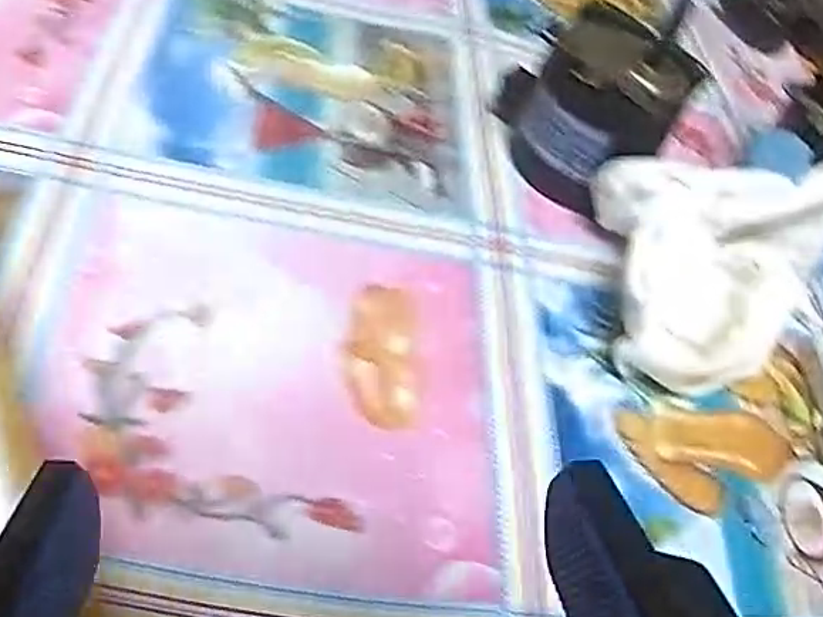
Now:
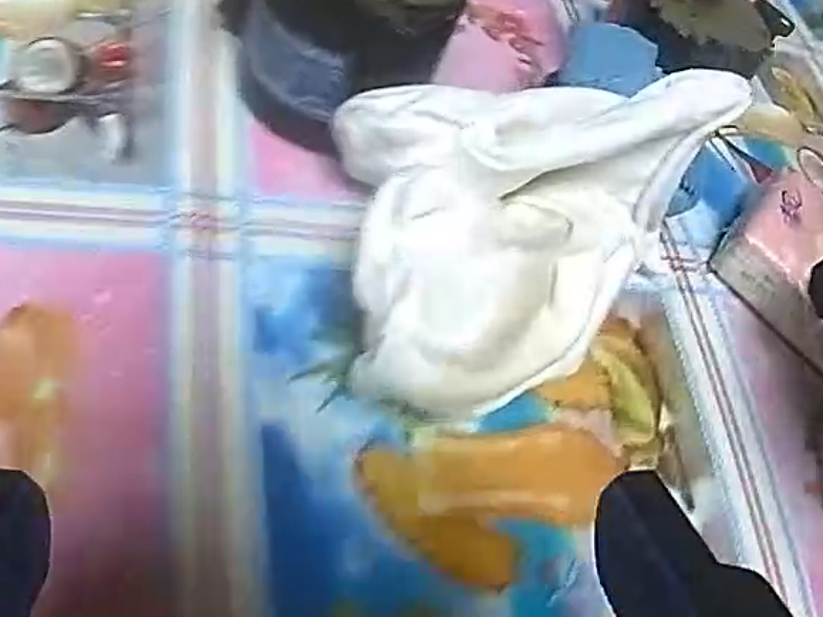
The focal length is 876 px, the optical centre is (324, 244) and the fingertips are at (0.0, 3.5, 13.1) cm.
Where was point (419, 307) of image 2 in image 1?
[668, 307]
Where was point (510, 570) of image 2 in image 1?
[718, 504]
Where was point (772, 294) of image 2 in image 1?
out of view
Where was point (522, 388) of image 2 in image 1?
[725, 380]
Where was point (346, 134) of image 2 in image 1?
[605, 188]
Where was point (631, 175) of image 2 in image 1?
[795, 240]
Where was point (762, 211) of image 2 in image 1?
out of view
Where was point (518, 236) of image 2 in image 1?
[728, 269]
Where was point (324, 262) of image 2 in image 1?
[584, 282]
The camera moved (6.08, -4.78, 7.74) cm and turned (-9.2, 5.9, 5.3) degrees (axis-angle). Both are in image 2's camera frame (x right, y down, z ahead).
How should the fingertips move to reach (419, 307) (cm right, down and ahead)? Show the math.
In image 1: (668, 307)
Lens distortion: significant, but it mostly cancels in the depth
Corrected for the turn = (668, 307) rotated by (9.2, -5.9, -5.3) degrees = (566, 139)
Shift in y = 139 − 307 = -168 px
Pixels from centre = 139 − 244 = -105 px
Depth = (focal length × move down − pixels from centre × move ahead) / shift = (876 × (-4.78) − (-105) × 7.74) / (-168) = (-4187.28 − (-812.7)) / (-168) = -3374.58 / (-168) = 20.1 cm
Right of the camera = (x − centre x) × depth / focal length = (419 − 324) × 20.1 / 876 = 2.2 cm
Down from the camera = (y − centre y) × depth / focal length = (307 − 244) × 20.1 / 876 = 1.4 cm
From the fingertips = (right, down, depth) − fingertips = (2.2, 1.4, 20.1) − (0.0, 3.5, 13.1) = (2.2, -2.1, 7.0) cm
Would the fingertips close on that exact spot? no
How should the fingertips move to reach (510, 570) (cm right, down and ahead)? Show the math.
In image 1: (718, 504)
Lens distortion: significant, but it mostly cancels in the depth
Corrected for the turn = (718, 504) rotated by (9.2, -5.9, -5.3) degrees = (618, 319)
Shift in y = 319 − 570 = -251 px
Pixels from centre = 319 − 244 = 75 px
Depth = (focal length × move down − pixels from centre × move ahead) / shift = (876 × (-4.78) − 75 × 7.74) / (-251) = (-4187.28 − 580.5) / (-251) = -4767.78 / (-251) = 19.0 cm
Right of the camera ≈ 4.3 cm
Down from the camera ≈ 7.6 cm
From the fingertips = (right, down, depth) − fingertips = (4.3, 7.6, 19.0) − (0.0, 3.5, 13.1) = (4.3, 4.1, 5.9) cm
Would the fingertips close on that exact spot? no
